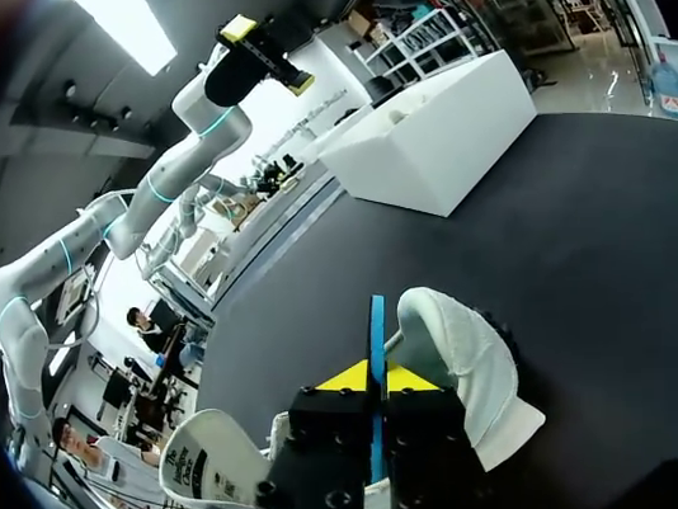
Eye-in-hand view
I'd like the distance from the camera to the point at (x=245, y=436).
Answer: 4.9 in from the camera.
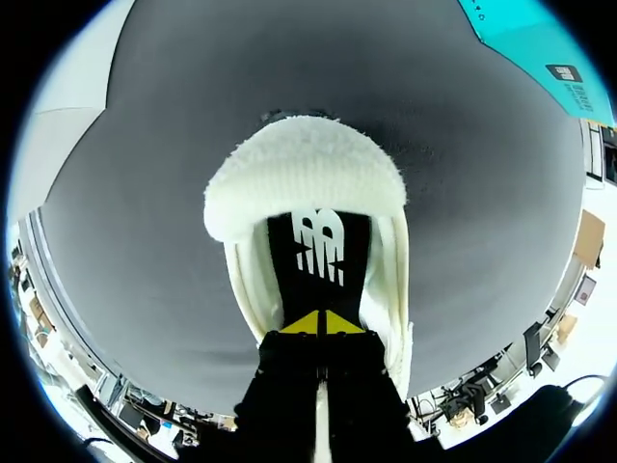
I'd like the distance from the camera to the black insole located at (x=317, y=245).
Answer: 4.7 in from the camera.
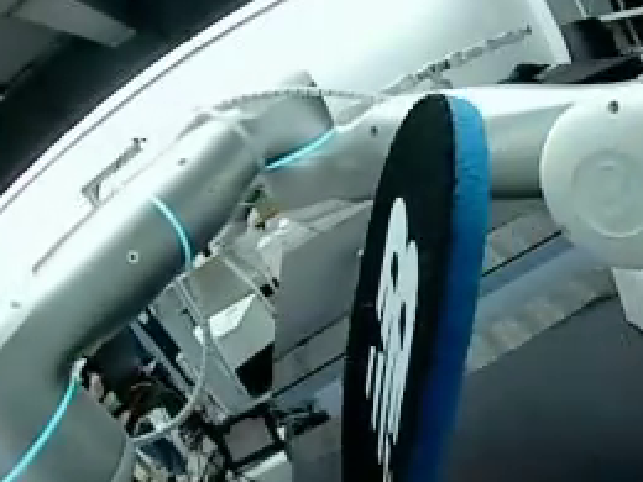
I'd like the distance from the camera to the point at (x=139, y=3).
Answer: 169.1 in from the camera.
